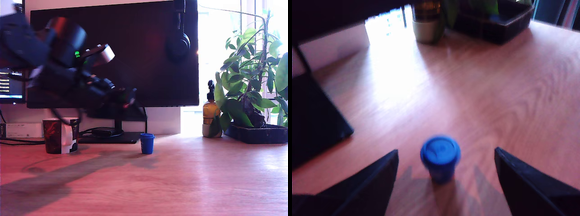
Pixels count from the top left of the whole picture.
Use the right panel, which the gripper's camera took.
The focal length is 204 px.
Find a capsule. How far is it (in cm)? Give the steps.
Position in the image: (441, 158)
Edges: (426, 167), (459, 148)
Size in the image = sqrt((459 - 426)^2 + (167 - 148)^2) = 38 px
Actual size: about 3.4 cm
Distance = focal length * actual size / size in the image = 204 * 3.4 / 38 = 18.3 cm
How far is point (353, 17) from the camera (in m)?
0.224
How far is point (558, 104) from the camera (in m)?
0.271
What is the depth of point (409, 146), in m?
0.235
